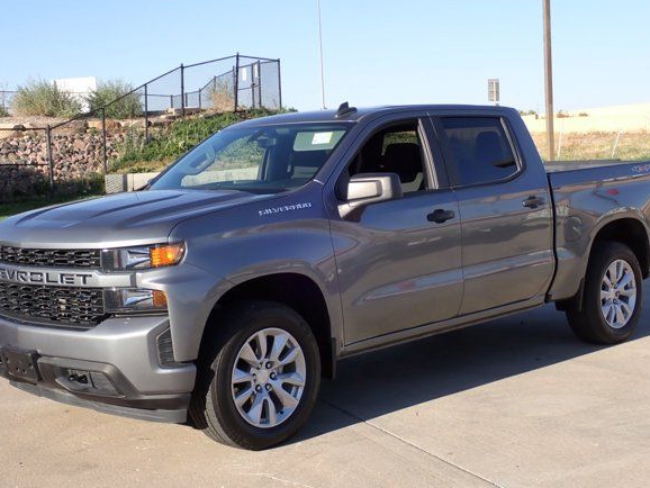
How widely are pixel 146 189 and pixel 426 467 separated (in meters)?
2.76

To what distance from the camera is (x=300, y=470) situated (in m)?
4.87

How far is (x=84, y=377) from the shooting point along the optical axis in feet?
16.1

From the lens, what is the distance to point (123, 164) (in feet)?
84.4

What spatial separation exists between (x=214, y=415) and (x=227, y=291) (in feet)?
2.17

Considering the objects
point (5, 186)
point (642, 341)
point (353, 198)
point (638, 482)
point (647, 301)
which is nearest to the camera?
point (638, 482)

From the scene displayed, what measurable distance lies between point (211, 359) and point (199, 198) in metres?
1.03

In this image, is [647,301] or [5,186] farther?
[5,186]

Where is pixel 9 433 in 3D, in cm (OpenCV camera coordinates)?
(-190, 114, 566)

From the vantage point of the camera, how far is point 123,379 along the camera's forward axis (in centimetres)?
477

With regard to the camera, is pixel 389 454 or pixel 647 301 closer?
pixel 389 454

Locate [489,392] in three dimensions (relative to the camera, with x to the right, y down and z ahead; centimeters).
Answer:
(109, 98, 622)

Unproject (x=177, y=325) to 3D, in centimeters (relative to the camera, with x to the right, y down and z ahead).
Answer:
(-75, 41, 477)

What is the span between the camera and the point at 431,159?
6.30 m

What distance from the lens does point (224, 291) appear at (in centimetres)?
496

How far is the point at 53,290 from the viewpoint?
5055 millimetres

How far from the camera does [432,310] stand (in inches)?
238

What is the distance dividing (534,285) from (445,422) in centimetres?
156

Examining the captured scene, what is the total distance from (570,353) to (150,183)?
11.3 feet

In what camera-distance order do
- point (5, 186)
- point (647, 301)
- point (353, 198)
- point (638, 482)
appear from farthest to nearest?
point (5, 186) → point (647, 301) → point (353, 198) → point (638, 482)

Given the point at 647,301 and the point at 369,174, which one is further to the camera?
the point at 647,301

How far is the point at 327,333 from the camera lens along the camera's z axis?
5516mm

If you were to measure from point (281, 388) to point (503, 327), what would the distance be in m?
3.62
